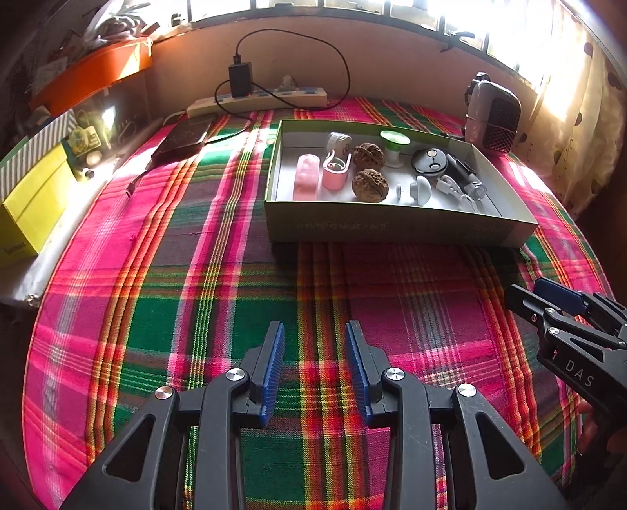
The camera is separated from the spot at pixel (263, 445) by 91 mm.
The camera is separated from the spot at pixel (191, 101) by 396 mm.
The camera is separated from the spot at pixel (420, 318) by 134 mm.
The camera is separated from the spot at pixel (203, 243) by 164 mm.
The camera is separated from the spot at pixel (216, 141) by 267 mm.
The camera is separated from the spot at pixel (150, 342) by 117 mm.
